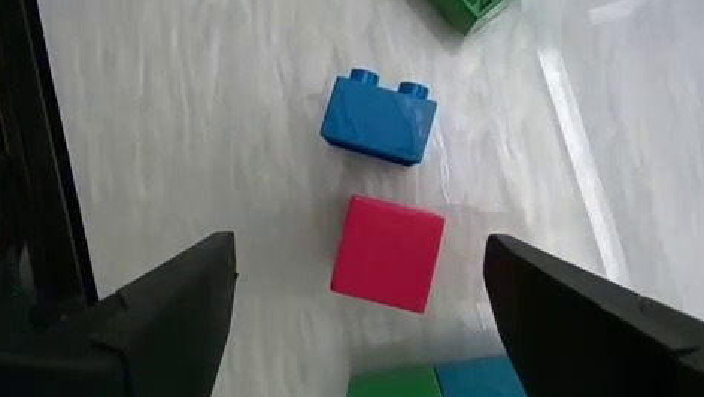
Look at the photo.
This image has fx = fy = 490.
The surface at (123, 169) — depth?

17.9 centimeters.

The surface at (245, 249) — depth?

17.9 centimeters.

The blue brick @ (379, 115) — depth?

14.3 centimeters.

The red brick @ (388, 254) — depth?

14.7 centimeters.

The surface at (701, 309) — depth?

17.4 centimeters.

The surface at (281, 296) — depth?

17.9 centimeters.

